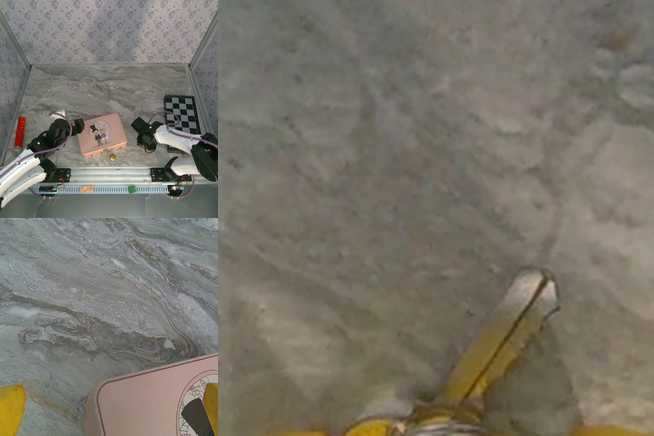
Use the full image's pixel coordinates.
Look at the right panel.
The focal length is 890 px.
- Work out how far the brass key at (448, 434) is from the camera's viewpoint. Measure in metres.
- 0.089 metres.
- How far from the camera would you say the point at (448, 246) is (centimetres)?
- 8.5 centimetres.
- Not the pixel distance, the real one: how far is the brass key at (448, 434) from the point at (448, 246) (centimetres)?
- 1.9 centimetres.
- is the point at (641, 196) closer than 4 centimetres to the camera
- No.
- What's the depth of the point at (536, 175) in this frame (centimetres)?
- 8.2 centimetres.
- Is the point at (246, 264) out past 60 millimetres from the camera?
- Yes.
